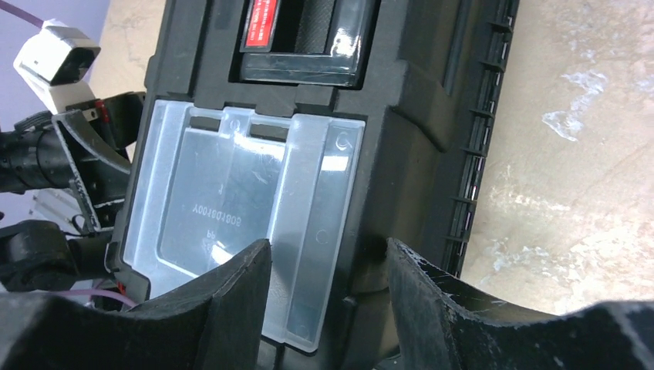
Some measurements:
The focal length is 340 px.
The depth at point (205, 133) is 18.9 centimetres.
The estimated depth of point (345, 95) from the camera is 15.1 centimetres.
Between point (36, 286) and point (536, 276), the one that lies farther from the camera is point (36, 286).
